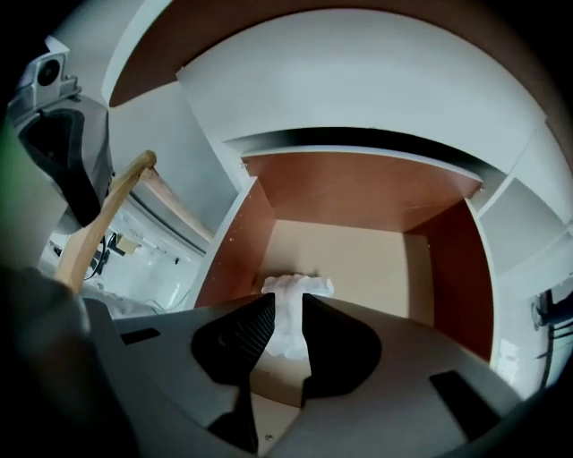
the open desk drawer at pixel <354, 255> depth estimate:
19.1 cm
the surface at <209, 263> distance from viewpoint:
11.4 cm
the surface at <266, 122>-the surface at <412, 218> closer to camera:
The surface at <266, 122>
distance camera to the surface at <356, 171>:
12.7 cm
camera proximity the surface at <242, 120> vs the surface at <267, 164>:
The surface at <242, 120>
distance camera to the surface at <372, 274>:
17.1 cm
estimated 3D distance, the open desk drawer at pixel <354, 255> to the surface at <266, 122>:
19.8 cm
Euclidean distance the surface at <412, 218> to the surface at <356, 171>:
12.1 cm
